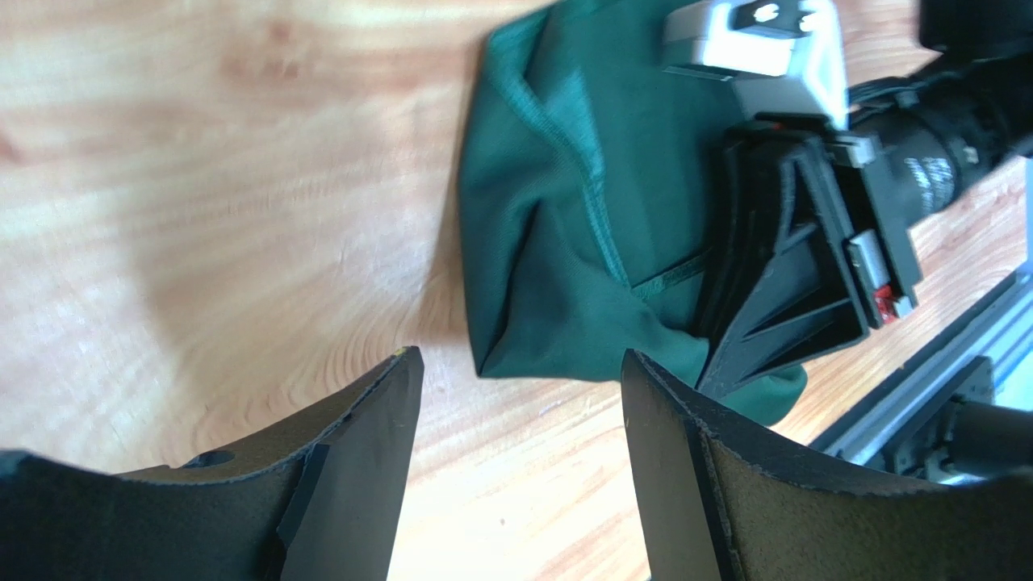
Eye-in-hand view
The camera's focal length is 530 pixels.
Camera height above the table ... 186mm
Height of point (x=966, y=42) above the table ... 99mm
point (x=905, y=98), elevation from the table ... 79mm
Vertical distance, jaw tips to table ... 61mm
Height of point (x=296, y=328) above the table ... 0mm
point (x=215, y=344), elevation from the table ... 0mm
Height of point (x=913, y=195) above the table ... 89mm
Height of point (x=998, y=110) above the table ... 105mm
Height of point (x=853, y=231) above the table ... 75mm
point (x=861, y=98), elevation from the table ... 66mm
